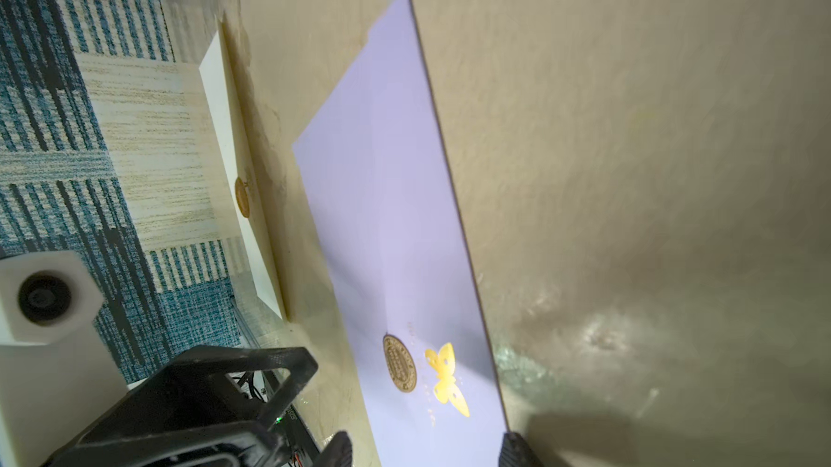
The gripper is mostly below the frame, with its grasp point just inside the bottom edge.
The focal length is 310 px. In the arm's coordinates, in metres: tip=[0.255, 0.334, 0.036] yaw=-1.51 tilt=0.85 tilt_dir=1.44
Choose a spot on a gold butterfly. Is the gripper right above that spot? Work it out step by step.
Gold butterfly: pixel (442, 360)
Where the gripper would land: (479, 416)
Error right in the image ≈ -0.018 m
Error up in the image ≈ 0.012 m
Image right, in the arm's axes = (cos(yaw), sin(yaw)) = (cos(-1.51), sin(-1.51)) = (0.061, -0.998)
Image up, in the arm's axes = (-sin(yaw), cos(yaw)) = (0.998, 0.061)
Move = error right × image right + error up × image up = -0.018 × (0.061, -0.998) + 0.012 × (0.998, 0.061) = (0.011, 0.019) m
Goal = tip + move = (0.255, 0.334) + (0.011, 0.019) = (0.266, 0.353) m
Length of the move = √(0.011² + 0.019²) = 0.022 m
Lined up (within 0.02 m)? 0.022 ≥ 0.02, so no
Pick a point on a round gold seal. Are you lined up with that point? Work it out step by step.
Round gold seal: pixel (401, 367)
Where the gripper would land: (479, 416)
Error right in the image ≈ -0.045 m
Error up in the image ≈ -0.005 m, after correcting for the viewing angle (in raw pixels, the point is above the landing spot)
Image right, in the arm's axes = (cos(yaw), sin(yaw)) = (cos(-1.51), sin(-1.51)) = (0.061, -0.998)
Image up, in the arm's axes = (-sin(yaw), cos(yaw)) = (0.998, 0.061)
Move = error right × image right + error up × image up = -0.045 × (0.061, -0.998) + (-0.005) × (0.998, 0.061) = (-0.008, 0.045) m
Goal = tip + move = (0.255, 0.334) + (-0.008, 0.045) = (0.247, 0.379) m
Length of the move = √((-0.008)² + 0.045²) = 0.046 m
Lined up (within 0.02 m)? 0.046 ≥ 0.02, so no
